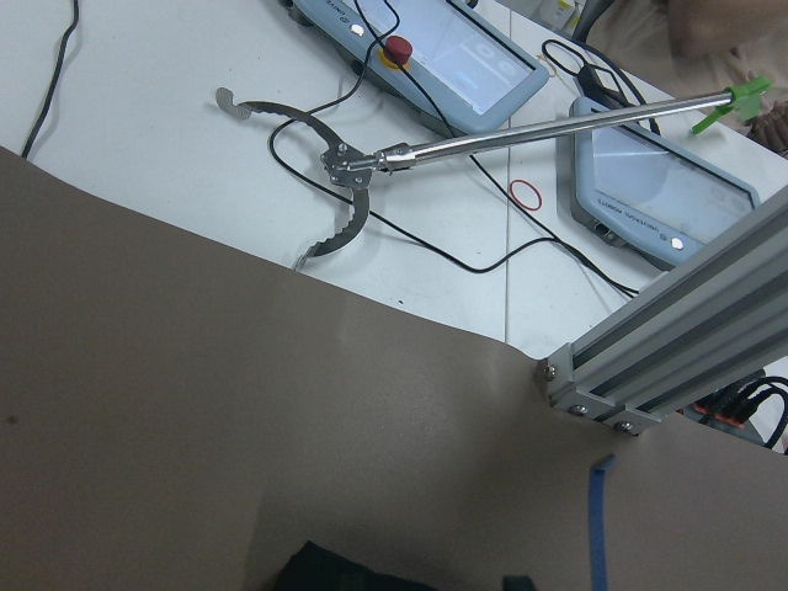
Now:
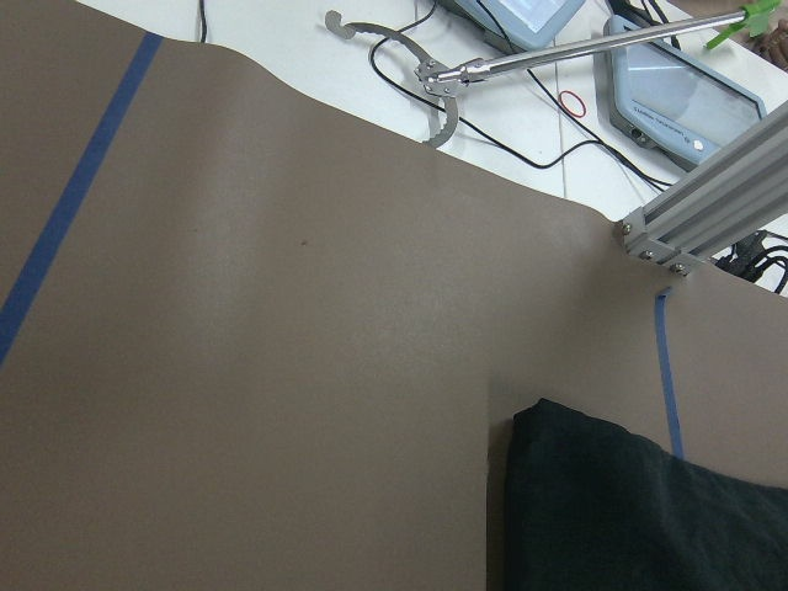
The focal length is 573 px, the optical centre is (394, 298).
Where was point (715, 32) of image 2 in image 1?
[702, 115]
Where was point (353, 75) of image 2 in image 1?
[243, 162]
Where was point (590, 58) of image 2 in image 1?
[551, 143]
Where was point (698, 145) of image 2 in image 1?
[677, 244]
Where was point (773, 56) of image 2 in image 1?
[770, 137]
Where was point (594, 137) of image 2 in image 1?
[549, 234]
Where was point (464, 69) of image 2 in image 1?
[383, 156]
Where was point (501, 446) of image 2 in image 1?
out of view
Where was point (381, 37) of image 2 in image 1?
[284, 118]
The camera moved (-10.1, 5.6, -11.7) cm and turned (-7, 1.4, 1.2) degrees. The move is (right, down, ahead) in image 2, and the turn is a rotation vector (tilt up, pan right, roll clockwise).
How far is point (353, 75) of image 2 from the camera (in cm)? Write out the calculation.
In image 1: (243, 162)
Lens distortion: small
Corrected for the turn = (243, 162) rotated by (7, -1.4, -1.2) degrees = (218, 88)
Shift in x = 218 - 353 = -135 px
Pixels from centre = 218 - 394 = -176 px
Depth = (focal length * move right - pixels from centre * move ahead) / shift = (573 * (-10.1) - (-176) * (-11.7)) / (-135) = (-5787.3 - 2059.2) / (-135) = -7846.5 / (-135) = 58.1 cm
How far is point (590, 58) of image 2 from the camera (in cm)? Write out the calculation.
In image 1: (551, 143)
Lens distortion: small
Corrected for the turn = (551, 143) rotated by (7, -1.4, -1.2) degrees = (538, 63)
Shift in x = 538 - 590 = -52 px
Pixels from centre = 538 - 394 = 144 px
Depth = (focal length * move right - pixels from centre * move ahead) / shift = (573 * (-10.1) - 144 * (-11.7)) / (-52) = (-5787.3 - (-1684.8)) / (-52) = -4102.5 / (-52) = 78.9 cm
